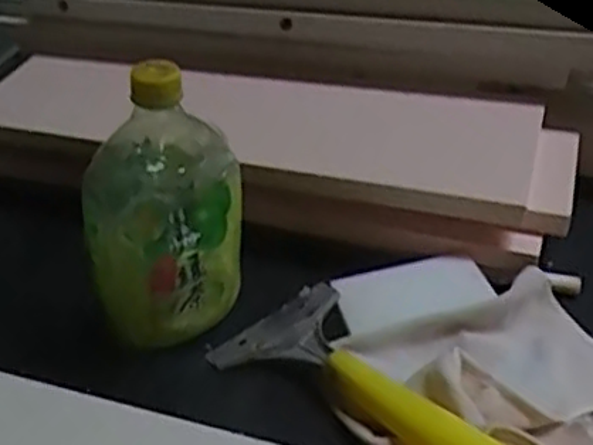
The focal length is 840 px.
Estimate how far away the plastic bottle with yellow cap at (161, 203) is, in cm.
54.8
